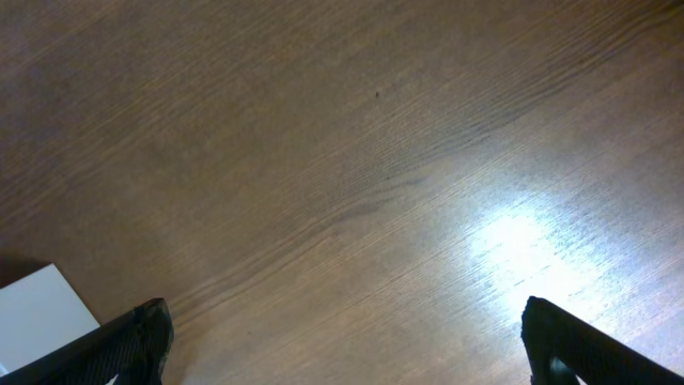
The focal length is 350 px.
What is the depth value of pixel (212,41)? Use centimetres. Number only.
30.4
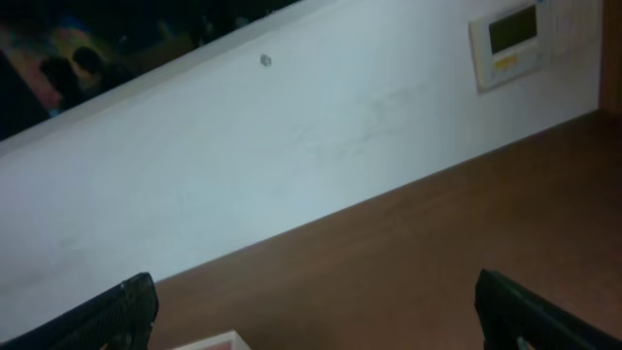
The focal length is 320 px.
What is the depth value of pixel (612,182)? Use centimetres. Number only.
46.6
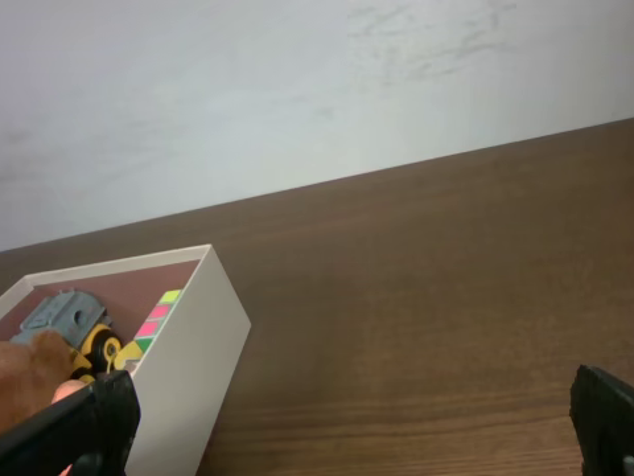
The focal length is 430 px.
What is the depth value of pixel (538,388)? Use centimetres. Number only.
26.4
